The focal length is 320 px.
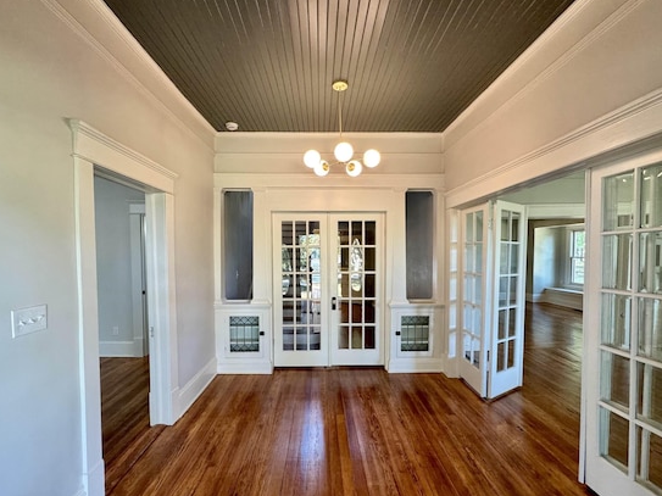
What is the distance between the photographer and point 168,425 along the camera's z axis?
8.96 feet

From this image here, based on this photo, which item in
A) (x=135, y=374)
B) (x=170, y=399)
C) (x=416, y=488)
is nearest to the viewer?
(x=416, y=488)

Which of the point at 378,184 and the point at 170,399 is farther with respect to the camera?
the point at 378,184

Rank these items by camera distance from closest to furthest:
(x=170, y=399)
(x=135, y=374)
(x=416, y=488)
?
(x=416, y=488)
(x=170, y=399)
(x=135, y=374)

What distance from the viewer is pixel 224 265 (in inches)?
163

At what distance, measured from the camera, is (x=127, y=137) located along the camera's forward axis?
7.43 ft

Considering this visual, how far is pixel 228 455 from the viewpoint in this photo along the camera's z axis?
2.35 meters

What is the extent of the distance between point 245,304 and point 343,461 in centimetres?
225

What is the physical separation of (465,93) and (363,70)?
1.05 meters

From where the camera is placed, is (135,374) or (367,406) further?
(135,374)

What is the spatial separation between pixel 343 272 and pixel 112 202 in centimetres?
340

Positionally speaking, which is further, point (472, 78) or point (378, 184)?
point (378, 184)

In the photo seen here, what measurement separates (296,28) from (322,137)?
6.02 ft

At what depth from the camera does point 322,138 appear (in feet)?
13.2

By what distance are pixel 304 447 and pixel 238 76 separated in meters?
3.08

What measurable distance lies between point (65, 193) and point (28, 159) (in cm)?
25

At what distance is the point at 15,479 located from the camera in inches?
51.9

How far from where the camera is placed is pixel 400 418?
292 cm

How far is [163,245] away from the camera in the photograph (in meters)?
2.80

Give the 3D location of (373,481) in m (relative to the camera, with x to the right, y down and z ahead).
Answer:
(0.28, 1.58, 2.09)

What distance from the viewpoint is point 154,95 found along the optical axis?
2.63 m

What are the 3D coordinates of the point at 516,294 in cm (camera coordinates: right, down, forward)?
(201, 52, 355)

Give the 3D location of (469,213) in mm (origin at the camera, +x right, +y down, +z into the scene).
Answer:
(1583, -375, 3775)
